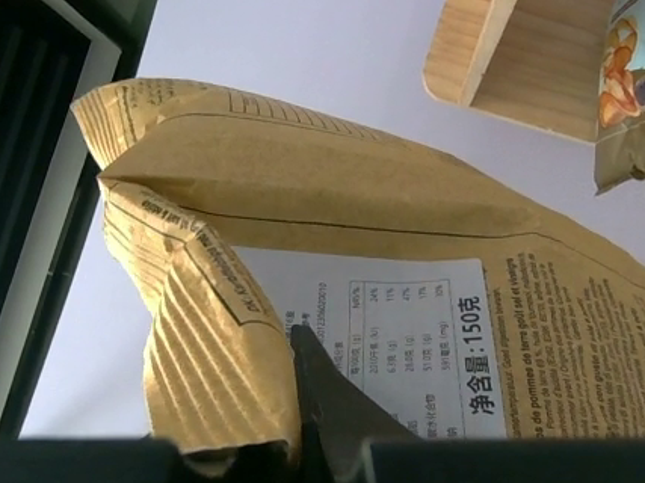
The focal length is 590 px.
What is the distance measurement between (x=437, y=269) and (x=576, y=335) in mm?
43

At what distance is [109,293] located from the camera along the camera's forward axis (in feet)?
3.061

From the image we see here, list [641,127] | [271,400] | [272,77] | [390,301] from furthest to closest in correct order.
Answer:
[272,77] → [641,127] → [390,301] → [271,400]

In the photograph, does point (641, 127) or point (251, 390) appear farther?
point (641, 127)

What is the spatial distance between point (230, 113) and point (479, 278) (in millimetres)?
88

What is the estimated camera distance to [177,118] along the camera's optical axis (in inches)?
6.77

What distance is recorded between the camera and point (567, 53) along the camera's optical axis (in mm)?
687

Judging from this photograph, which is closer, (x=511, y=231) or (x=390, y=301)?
(x=390, y=301)

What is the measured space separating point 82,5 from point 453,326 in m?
2.617

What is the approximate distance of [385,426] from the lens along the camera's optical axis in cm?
8.2

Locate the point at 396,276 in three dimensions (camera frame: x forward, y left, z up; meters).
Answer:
(0.169, -0.021, -0.010)

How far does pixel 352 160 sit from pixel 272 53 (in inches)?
30.80

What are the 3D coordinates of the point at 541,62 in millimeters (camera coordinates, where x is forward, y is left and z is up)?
(691, -249, 204)

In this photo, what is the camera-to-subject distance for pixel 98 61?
7.939 ft

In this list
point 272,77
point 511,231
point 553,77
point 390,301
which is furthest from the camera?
point 272,77

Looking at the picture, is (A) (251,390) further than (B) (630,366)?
No

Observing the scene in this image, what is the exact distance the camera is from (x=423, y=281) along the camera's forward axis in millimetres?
170

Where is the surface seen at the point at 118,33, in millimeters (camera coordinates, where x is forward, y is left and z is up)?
(2445, 854, 869)

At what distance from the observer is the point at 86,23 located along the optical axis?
7.666ft

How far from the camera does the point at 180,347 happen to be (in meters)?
0.107

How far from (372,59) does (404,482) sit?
2.951ft

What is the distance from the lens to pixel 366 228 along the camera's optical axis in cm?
17.0
